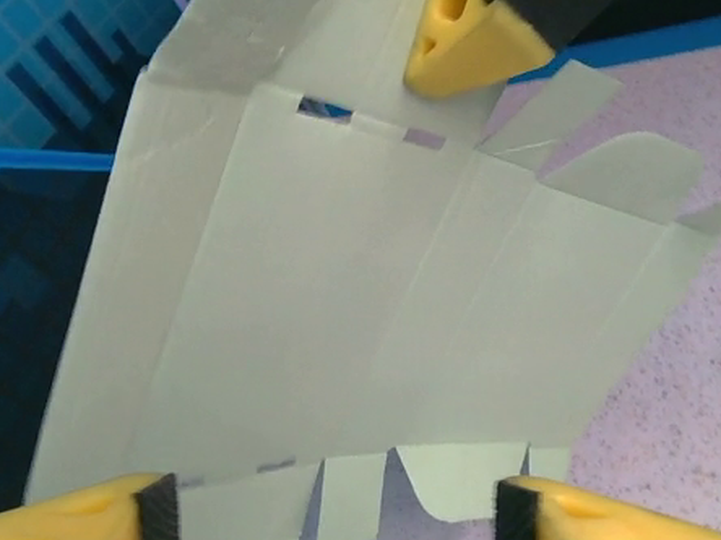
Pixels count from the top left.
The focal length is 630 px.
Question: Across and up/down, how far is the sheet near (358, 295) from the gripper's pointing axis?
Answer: right by 0.8 centimeters, down by 3.5 centimeters

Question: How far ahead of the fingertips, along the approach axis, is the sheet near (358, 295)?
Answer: 13.1 centimeters

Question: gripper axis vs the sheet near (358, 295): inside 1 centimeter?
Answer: nope

